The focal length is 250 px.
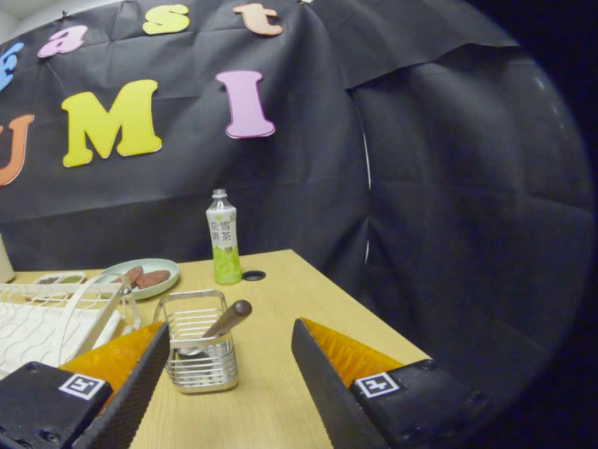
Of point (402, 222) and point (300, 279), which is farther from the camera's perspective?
point (402, 222)

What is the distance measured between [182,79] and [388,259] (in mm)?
1001

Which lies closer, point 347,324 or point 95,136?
point 347,324

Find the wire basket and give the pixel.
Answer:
(199, 341)

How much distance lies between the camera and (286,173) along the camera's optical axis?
2.664ft

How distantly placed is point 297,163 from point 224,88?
0.39 metres

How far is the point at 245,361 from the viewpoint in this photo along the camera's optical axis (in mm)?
257

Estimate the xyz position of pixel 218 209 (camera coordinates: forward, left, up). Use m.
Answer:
(0.456, 0.153, 0.033)

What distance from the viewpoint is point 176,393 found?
18.2cm

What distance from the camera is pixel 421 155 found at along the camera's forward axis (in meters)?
0.65

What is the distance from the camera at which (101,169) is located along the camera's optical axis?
559mm

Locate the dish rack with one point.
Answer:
(28,322)

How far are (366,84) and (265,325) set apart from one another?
0.90 meters

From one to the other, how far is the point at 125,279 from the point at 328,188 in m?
0.71

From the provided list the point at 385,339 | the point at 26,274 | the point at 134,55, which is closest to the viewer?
the point at 385,339

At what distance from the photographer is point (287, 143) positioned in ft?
2.62

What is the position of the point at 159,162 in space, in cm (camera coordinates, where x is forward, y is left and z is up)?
(63.9, 40.7, 22.2)

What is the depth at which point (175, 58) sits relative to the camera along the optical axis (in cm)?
59.0

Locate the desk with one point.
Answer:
[272,423]

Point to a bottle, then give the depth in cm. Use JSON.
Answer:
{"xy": [223, 240], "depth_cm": 46.8}

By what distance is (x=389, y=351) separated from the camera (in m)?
0.27
